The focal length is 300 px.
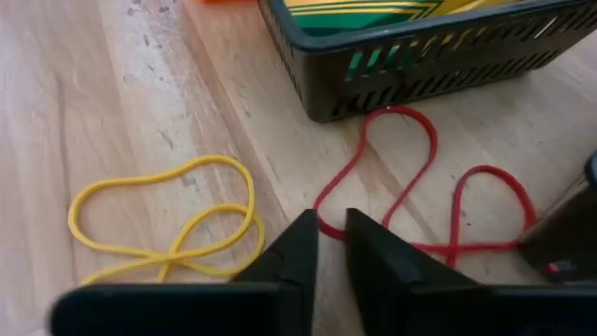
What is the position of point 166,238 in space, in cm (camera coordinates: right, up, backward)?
(-4.3, -2.2, -9.6)

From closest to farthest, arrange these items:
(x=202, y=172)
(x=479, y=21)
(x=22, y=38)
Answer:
1. (x=479, y=21)
2. (x=202, y=172)
3. (x=22, y=38)

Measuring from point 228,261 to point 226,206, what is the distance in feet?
0.06

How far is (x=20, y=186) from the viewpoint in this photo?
0.10 metres

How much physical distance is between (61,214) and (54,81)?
6.4 centimetres

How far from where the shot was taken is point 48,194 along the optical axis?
10.3 centimetres

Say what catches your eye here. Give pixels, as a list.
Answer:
- red rubber band (404, 195)

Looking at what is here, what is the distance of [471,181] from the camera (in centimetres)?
11.1

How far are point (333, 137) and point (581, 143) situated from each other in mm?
102

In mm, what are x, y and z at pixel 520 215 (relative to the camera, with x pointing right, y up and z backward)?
(78, -16, -106)

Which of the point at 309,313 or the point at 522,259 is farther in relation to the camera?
the point at 522,259

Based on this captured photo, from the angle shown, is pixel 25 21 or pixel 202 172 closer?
pixel 202 172

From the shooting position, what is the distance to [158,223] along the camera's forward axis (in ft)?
0.32

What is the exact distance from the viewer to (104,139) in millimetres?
115

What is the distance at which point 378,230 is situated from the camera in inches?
3.34

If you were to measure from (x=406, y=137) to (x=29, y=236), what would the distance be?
0.446ft

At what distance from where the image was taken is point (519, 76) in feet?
0.44

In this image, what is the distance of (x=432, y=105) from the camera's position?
0.13m
